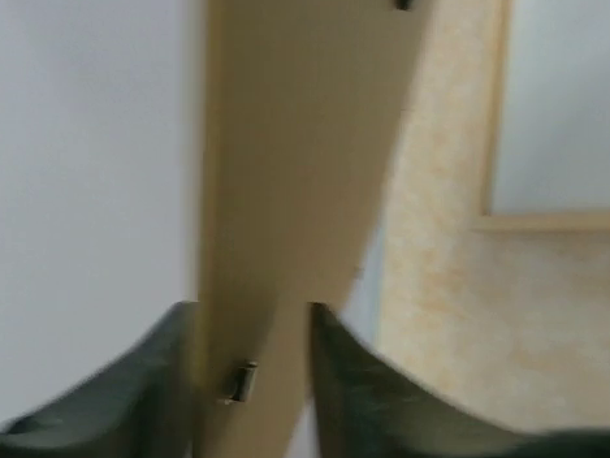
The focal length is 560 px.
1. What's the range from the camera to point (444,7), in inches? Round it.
It's roughly 28 inches from the lens.
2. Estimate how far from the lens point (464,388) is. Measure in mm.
Looks like 585 millimeters.
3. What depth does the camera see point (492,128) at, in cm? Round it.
61 centimeters, roughly.
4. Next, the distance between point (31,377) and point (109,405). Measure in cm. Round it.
approx 54 centimeters
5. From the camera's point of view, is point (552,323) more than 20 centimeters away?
yes
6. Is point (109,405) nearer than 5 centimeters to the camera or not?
no
